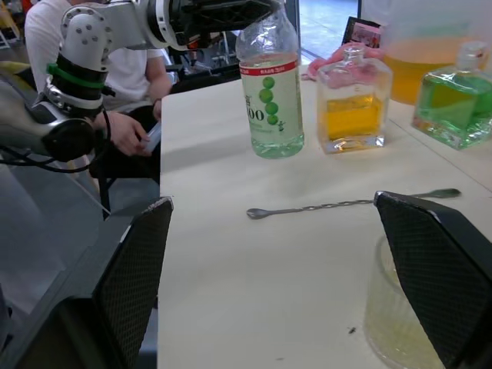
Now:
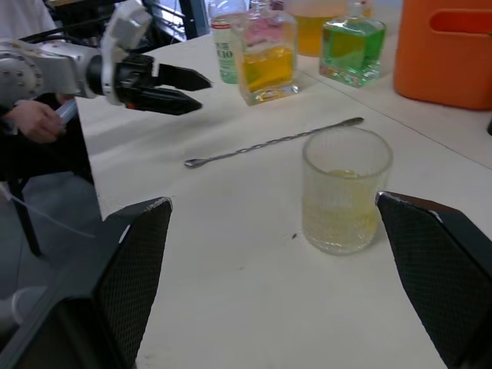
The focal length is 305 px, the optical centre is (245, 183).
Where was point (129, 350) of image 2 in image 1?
on the gripper
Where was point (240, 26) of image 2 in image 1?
[328, 73]
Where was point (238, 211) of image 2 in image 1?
[293, 283]
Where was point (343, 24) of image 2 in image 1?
[449, 78]
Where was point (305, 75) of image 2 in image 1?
[394, 126]
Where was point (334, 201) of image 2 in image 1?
[407, 320]
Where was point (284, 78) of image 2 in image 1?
[369, 128]
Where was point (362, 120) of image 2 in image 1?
[458, 193]
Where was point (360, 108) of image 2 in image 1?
[458, 177]
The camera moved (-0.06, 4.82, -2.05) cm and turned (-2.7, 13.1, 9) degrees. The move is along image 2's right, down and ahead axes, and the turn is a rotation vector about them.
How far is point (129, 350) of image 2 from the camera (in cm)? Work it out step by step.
Match in image 1: it moves with the camera, so can't triangulate
Estimated depth: about 6.9 cm
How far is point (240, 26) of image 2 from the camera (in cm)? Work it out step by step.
Match in image 1: (328, 73)
Lens distortion: small
Without the rotation = (328, 73) rotated by (2.7, -13.1, -9) degrees = (238, 54)
Parallax in y = 54 - 26 = 28 px
Pixels from centre = 54 - 183 = -129 px
Depth = (focal length * move down - pixels from centre * move ahead) / parallax = (305 * 4.82 - (-129) * (-2.05)) / 28 = (1470.1 - 264.45) / 28 = 1205.65 / 28 = 43.1 cm
